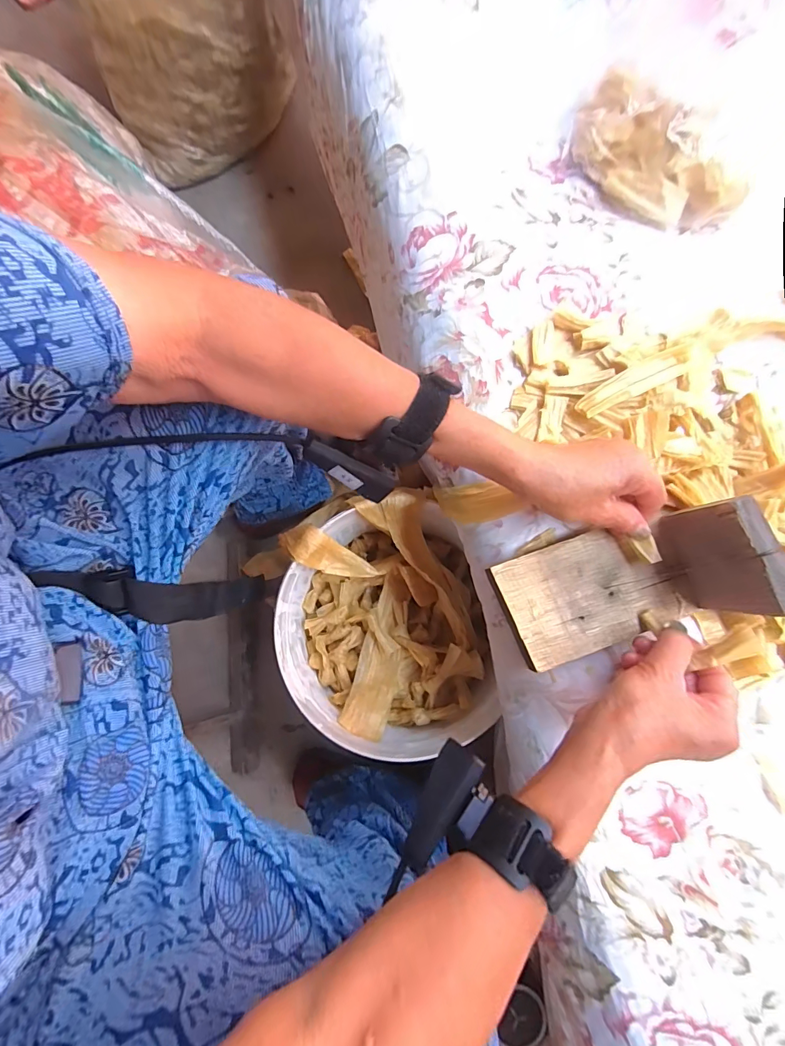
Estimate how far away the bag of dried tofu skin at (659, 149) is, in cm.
37.4
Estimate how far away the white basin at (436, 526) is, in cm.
49.1
